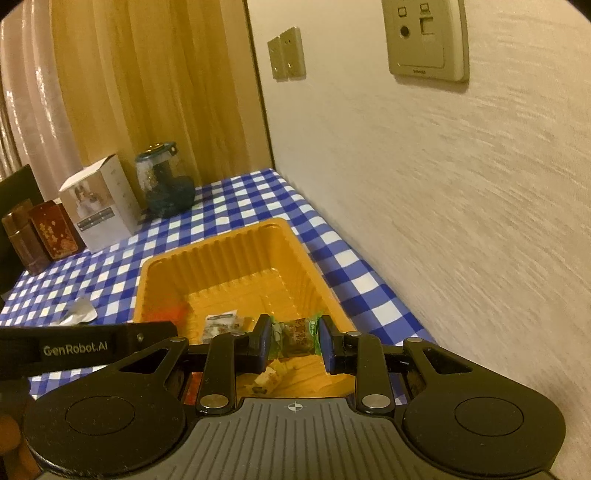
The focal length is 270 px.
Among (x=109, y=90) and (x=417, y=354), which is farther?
(x=109, y=90)

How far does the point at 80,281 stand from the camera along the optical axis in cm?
46.3

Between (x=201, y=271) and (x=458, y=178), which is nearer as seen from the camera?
(x=458, y=178)

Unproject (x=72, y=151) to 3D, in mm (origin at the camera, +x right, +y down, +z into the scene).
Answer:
(-1261, -591, 1106)

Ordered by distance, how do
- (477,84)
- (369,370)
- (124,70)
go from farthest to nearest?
(124,70), (477,84), (369,370)

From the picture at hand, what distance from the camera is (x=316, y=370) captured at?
0.263 metres

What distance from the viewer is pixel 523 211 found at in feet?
0.419

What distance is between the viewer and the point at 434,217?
0.219m

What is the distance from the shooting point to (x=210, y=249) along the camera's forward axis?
1.215 ft

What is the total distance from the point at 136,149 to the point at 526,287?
0.771 metres

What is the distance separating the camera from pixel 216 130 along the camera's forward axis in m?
0.636

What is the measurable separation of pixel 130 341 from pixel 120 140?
0.651 meters

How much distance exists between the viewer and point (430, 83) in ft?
0.531

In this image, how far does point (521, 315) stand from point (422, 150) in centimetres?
15.6

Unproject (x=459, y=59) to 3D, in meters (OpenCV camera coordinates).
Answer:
(0.109, -0.130, 0.123)

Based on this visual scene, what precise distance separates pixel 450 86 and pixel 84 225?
0.700m

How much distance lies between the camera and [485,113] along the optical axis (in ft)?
0.423

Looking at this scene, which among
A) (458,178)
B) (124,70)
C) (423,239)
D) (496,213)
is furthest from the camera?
(124,70)

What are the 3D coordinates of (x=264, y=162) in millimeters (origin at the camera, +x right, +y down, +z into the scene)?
(-82, -256, 731)

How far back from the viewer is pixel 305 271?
29.3cm

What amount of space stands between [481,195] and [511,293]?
7.4cm

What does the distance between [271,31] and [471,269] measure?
1.747ft

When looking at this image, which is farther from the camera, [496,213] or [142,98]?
[142,98]
